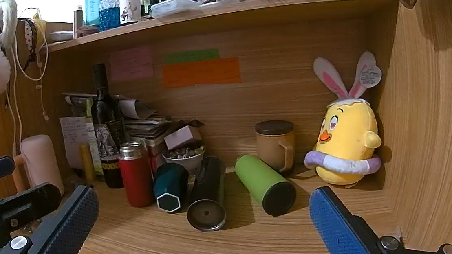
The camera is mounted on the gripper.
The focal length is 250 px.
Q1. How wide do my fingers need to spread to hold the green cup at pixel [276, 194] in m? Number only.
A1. 0.062

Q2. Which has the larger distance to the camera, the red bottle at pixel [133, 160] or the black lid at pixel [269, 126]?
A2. black lid

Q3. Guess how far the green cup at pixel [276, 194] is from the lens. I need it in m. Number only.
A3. 0.395

